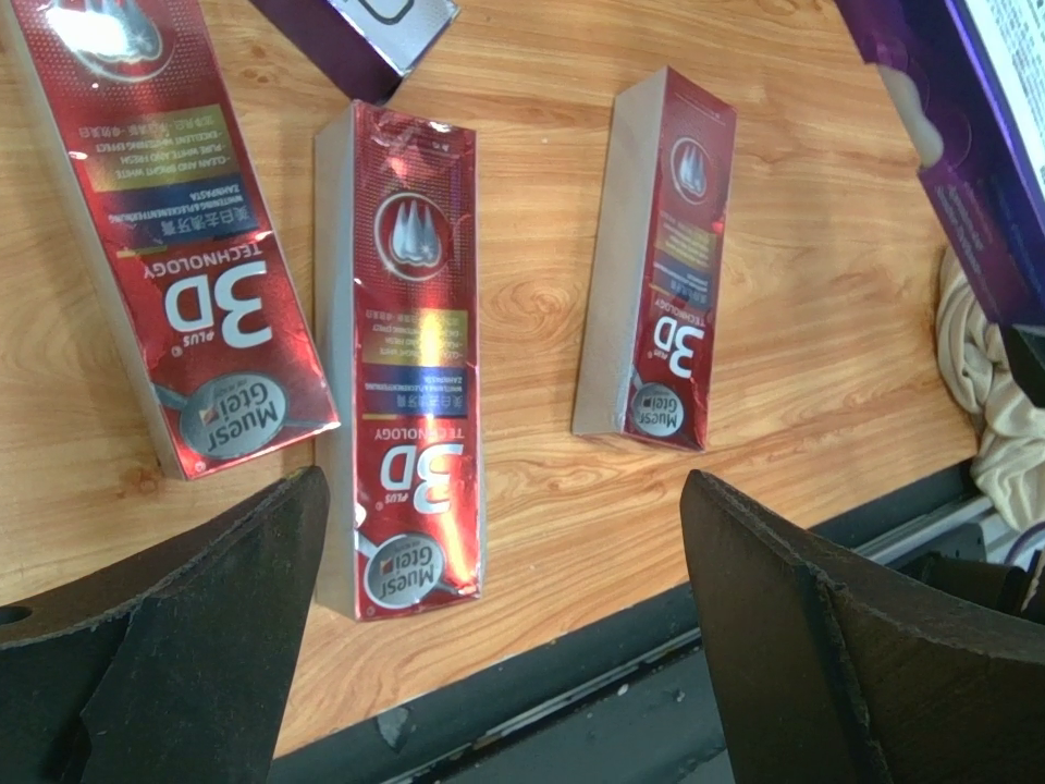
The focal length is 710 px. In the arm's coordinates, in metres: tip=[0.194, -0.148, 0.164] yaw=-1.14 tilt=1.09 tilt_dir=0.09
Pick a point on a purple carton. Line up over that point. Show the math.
Purple carton: at (983, 61)
Going straight down, the gripper lands at: (286, 482)
Gap right in the image ~ 0.193 m
Gap up in the image ~ 0.154 m
Image right, in the arm's axes = (cos(yaw), sin(yaw)) = (cos(-1.14), sin(-1.14)) = (0.418, -0.909)
Image up, in the arm's axes = (-sin(yaw), cos(yaw)) = (0.909, 0.418)
Move = gap right * image right + gap up * image up = 0.193 * (0.418, -0.909) + 0.154 * (0.909, 0.418) = (0.221, -0.111) m
Goal = tip + move = (0.194, -0.148) + (0.221, -0.111) = (0.415, -0.259) m
Length of the move = sqrt(0.221**2 + (-0.111)**2) = 0.247 m
Lined up to begin with (within 0.02 m)? 0.247 >= 0.02, so no
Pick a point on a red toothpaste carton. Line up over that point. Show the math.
Red toothpaste carton: at (112, 56)
Going straight down, the gripper lands at: (286, 482)
Gap right in the image ~ -0.073 m
Gap up in the image ~ 0.133 m
Image right, in the arm's axes = (cos(yaw), sin(yaw)) = (cos(-1.14), sin(-1.14)) = (0.418, -0.909)
Image up, in the arm's axes = (-sin(yaw), cos(yaw)) = (0.909, 0.418)
Move = gap right * image right + gap up * image up = -0.073 * (0.418, -0.909) + 0.133 * (0.909, 0.418) = (0.090, 0.122) m
Goal = tip + move = (0.194, -0.148) + (0.090, 0.122) = (0.284, -0.026) m
Length of the move = sqrt(0.090**2 + 0.122**2) = 0.152 m
Lined up to begin with (within 0.02 m)? 0.152 >= 0.02, so no
